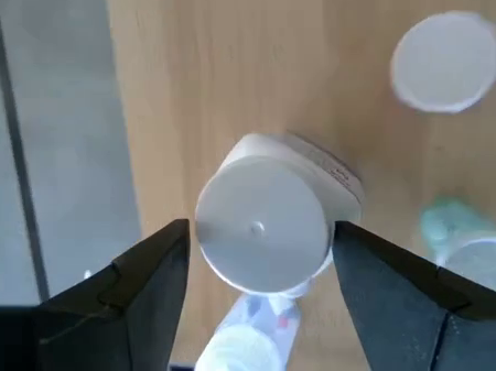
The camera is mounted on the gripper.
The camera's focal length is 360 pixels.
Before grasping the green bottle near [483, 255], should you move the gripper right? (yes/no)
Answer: Yes
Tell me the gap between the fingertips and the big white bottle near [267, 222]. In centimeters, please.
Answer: approx 1.2 centimeters
